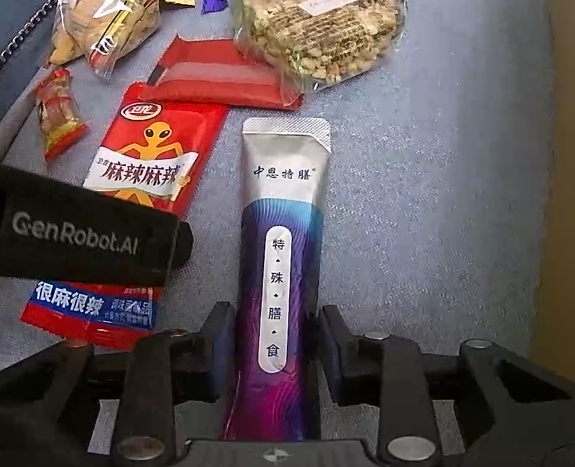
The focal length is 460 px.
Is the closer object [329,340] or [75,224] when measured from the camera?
[75,224]

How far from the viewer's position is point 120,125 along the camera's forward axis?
21.5 centimetres

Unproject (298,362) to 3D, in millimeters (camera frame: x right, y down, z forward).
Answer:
(3, 36, 126)

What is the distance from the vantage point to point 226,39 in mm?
234

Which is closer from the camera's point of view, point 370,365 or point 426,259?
point 370,365

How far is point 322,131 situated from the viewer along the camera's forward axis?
191 mm

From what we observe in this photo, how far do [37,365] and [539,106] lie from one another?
0.781 ft

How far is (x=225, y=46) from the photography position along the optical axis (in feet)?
0.75

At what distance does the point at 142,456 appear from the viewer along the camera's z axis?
0.06 m

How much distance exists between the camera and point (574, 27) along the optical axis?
0.18 meters

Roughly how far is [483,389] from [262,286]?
0.08m

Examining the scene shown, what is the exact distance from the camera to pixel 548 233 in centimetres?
17.8

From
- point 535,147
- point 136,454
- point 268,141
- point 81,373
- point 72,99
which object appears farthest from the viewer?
point 72,99

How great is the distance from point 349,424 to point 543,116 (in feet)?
0.58

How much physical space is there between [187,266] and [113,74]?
137 mm

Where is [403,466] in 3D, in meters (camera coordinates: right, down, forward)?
(0.016, 0.032, 0.055)

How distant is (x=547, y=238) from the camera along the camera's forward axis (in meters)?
0.18

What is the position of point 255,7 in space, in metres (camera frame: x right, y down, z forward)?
(-0.015, -0.110, 0.204)

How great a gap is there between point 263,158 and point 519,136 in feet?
0.42

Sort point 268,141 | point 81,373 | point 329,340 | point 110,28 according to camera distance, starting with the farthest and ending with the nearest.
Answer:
point 110,28 → point 268,141 → point 329,340 → point 81,373

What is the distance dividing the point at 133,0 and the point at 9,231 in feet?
0.66

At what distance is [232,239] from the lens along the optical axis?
0.19 meters
